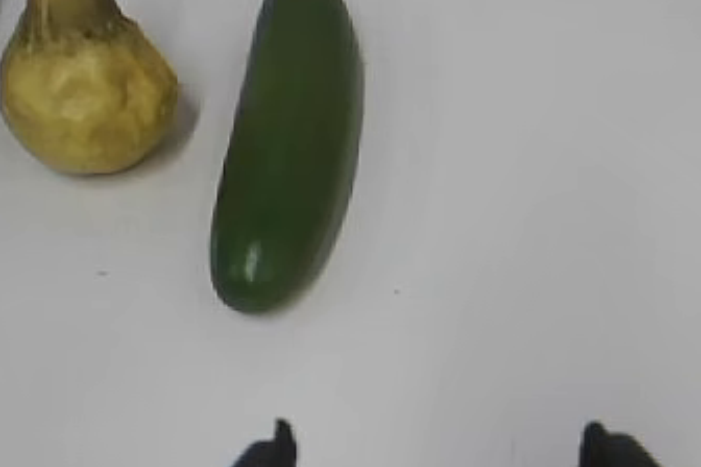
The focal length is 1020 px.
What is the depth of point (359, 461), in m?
0.368
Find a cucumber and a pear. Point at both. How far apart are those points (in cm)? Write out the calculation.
Cucumber: pixel (288, 134), depth ~ 39.7 cm
Pear: pixel (82, 63), depth ~ 39.1 cm
Gap across the image ~ 8.1 cm
Depth gap = 39.7 - 39.1 = 0.6 cm
Total distance = sqrt(gap across the image**2 + depth gap**2) = sqrt(8.1**2 + 0.6**2) = 8.1 cm
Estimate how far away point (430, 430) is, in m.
0.376
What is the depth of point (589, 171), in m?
0.449
